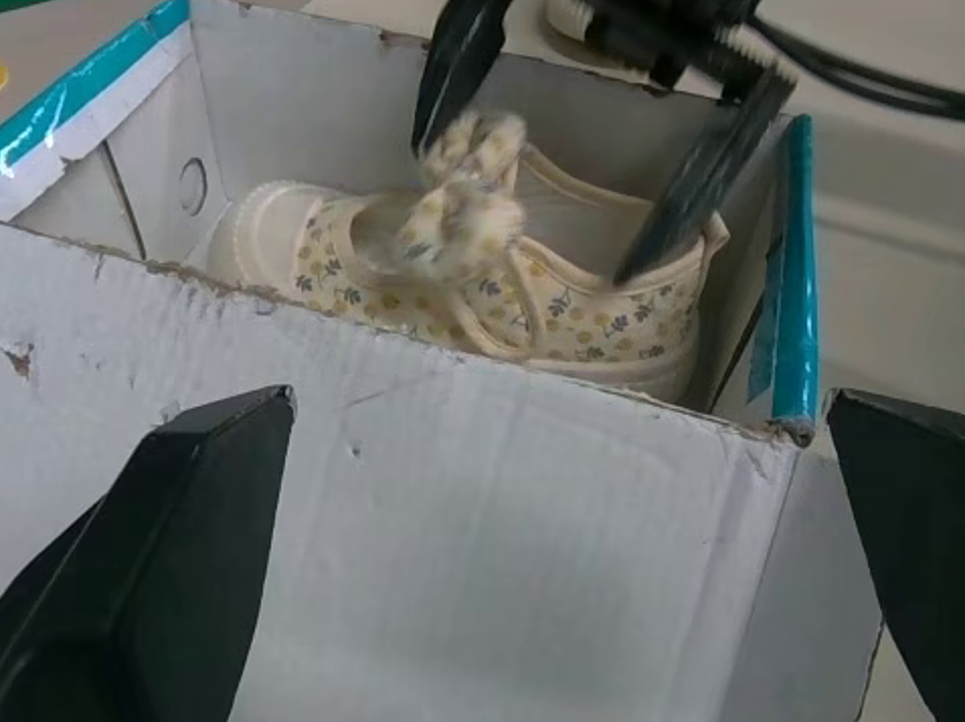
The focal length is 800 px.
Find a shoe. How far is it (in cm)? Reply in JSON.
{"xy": [490, 263], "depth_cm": 21.0}
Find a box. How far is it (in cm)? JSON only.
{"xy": [549, 587], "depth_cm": 14.2}
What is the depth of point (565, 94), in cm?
23.5
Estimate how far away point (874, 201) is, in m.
0.375
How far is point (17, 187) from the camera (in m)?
0.176
